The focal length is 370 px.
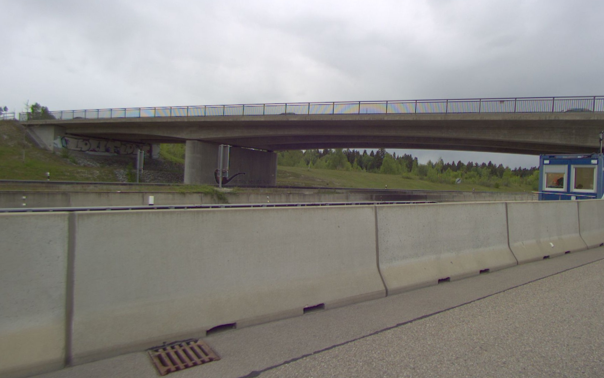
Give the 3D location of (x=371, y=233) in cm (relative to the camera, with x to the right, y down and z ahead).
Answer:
(94, 57, 497)

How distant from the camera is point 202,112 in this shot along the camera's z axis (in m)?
40.7

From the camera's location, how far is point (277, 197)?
90.8ft

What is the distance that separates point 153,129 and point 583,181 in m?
43.9

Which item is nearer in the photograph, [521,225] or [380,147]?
[521,225]

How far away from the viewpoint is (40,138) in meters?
55.0

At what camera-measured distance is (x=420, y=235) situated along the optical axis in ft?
18.1

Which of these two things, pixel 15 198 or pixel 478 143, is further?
pixel 478 143

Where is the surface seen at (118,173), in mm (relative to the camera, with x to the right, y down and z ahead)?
(-22408, -1869, 46374)

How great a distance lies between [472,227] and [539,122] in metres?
26.7

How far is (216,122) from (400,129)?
19855 mm

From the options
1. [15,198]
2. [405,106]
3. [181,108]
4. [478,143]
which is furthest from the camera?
[181,108]

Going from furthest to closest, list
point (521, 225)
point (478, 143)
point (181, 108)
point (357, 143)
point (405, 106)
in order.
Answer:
point (357, 143) → point (181, 108) → point (478, 143) → point (405, 106) → point (521, 225)

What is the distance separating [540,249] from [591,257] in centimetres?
105

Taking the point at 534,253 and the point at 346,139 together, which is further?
the point at 346,139

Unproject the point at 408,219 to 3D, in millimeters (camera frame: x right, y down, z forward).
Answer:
(1598, 433, 5434)

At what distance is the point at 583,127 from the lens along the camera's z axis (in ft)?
88.6

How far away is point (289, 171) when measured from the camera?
70.0 meters

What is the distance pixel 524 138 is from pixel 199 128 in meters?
33.4

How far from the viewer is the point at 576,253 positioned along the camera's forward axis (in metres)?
8.07

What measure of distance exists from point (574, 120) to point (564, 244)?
78.3 ft

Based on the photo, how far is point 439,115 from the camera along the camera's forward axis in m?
29.6

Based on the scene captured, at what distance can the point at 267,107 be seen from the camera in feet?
121
